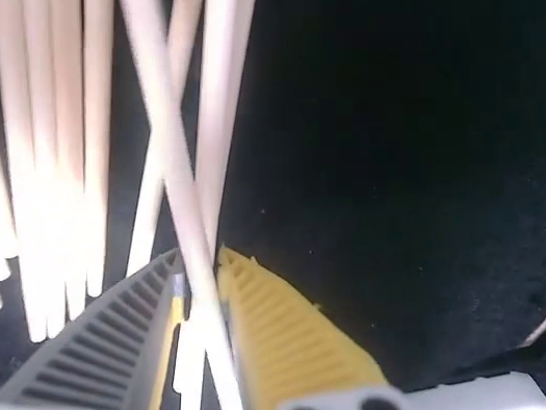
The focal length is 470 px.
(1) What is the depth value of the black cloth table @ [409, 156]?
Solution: Looks like 13.5 cm.
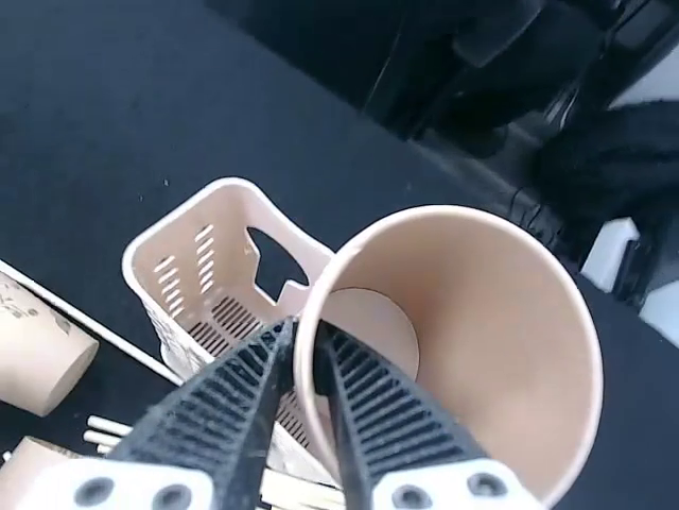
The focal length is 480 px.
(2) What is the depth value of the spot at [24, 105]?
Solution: Looks like 39.7 cm.
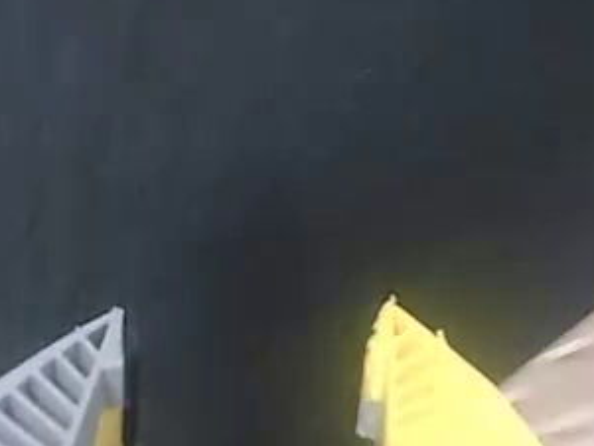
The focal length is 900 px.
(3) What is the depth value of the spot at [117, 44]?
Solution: Looks like 18.0 cm.
